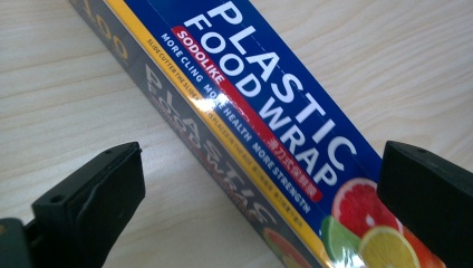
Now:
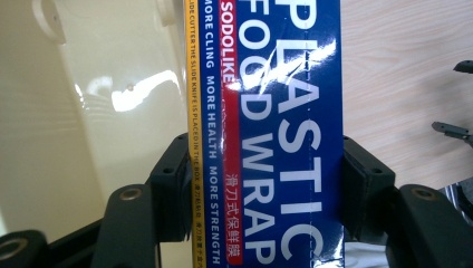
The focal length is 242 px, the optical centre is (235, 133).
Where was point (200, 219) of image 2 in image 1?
moved
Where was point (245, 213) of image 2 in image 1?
moved
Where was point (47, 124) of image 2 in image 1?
out of view
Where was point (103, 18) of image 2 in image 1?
out of view
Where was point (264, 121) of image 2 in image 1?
moved
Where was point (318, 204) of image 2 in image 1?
moved
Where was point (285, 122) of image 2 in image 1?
moved
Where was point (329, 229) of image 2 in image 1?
moved
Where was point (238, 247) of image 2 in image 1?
moved
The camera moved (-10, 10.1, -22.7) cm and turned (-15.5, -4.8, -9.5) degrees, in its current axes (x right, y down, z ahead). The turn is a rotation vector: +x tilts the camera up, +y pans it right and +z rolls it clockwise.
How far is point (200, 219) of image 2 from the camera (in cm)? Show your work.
In image 1: it moved, so can't triangulate
Depth by eye ≈ 8.1 cm
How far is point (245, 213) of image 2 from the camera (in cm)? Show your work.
In image 1: it moved, so can't triangulate
Depth by eye ≈ 8.1 cm
